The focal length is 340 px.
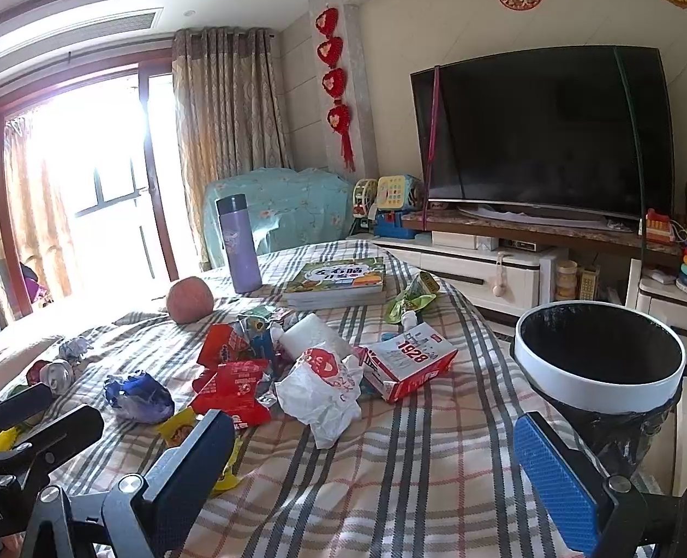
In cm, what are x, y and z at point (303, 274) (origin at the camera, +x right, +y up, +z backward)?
(-7.5, 1.0, -62.8)

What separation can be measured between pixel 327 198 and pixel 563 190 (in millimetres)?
1343

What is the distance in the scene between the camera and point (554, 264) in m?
1.118

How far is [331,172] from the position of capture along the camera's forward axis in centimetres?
233.7

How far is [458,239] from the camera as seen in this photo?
4.776 feet

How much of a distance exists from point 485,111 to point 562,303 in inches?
49.82

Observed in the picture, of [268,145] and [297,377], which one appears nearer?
[297,377]

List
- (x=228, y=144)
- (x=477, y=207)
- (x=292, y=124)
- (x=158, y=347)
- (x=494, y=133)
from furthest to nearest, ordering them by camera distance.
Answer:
(x=292, y=124), (x=228, y=144), (x=477, y=207), (x=494, y=133), (x=158, y=347)

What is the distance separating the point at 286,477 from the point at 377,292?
0.337m

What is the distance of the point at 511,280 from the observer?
123.5cm

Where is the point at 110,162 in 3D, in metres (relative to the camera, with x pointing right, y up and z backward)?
(-2.664, 1.391, -2.991)

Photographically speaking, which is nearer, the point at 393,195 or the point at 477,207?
the point at 477,207

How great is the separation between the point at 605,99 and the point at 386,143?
4.620 ft

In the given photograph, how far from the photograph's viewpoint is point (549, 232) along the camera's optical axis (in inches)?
42.36

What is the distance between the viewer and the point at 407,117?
1.853m

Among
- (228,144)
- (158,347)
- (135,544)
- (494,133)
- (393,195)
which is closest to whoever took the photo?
(135,544)

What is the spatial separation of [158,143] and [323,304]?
2524 mm

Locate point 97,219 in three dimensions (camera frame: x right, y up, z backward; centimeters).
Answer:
(-281.5, 76.3, -304.2)

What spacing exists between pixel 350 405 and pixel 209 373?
0.557 ft

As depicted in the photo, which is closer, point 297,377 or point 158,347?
point 297,377

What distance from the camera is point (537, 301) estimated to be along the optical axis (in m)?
1.190

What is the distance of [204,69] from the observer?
7.083 feet

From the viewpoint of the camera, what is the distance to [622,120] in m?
0.804
